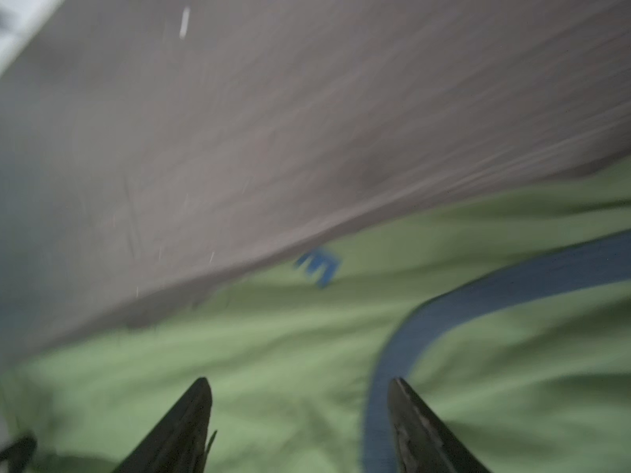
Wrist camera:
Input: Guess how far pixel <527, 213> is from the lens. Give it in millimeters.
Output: ~128 millimeters.
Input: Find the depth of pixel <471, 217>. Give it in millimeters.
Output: ~136 millimeters.
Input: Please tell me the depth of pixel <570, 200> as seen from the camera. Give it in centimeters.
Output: ~12.2 centimeters.
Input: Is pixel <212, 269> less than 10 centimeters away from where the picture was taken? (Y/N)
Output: N.
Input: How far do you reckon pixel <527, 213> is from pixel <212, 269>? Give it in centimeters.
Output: ~19.6 centimeters.
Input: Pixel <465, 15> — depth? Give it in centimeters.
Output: ~13.2 centimeters.
